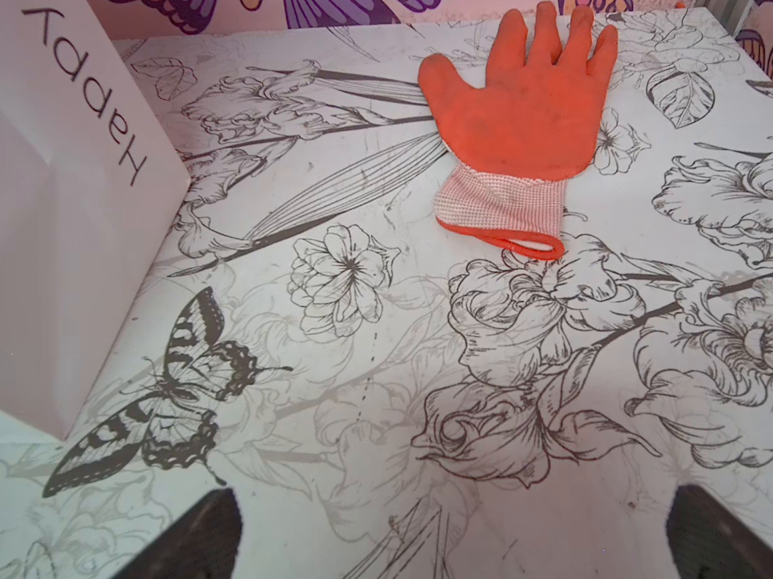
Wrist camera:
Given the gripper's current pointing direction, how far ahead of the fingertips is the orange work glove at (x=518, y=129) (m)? 0.215 m.
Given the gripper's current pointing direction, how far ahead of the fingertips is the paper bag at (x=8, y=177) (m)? 0.083 m.
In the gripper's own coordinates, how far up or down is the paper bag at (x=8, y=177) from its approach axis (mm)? Up 44 mm.
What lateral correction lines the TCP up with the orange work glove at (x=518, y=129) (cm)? Right 3.8 cm.
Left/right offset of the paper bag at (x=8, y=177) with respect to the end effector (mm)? Left 151 mm.
